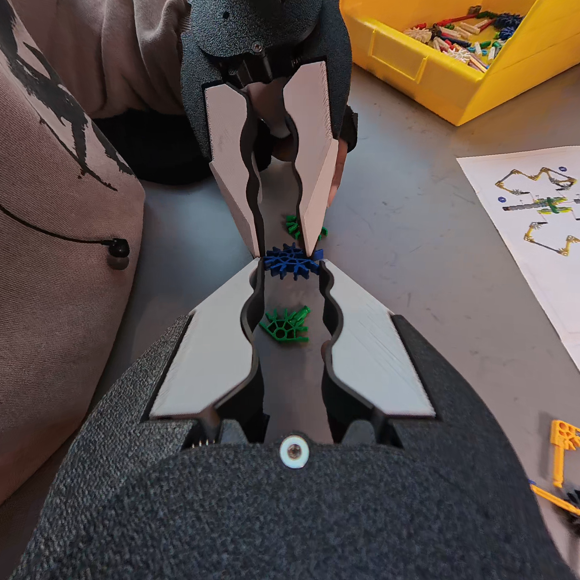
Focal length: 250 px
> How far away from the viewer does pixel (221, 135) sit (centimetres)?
14.5 centimetres
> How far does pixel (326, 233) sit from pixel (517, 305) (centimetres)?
14.9 centimetres
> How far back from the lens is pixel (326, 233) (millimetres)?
210 millimetres
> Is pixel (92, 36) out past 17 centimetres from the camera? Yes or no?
yes
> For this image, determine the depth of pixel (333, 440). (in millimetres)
148 millimetres
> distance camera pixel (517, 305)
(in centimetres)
18.1 centimetres
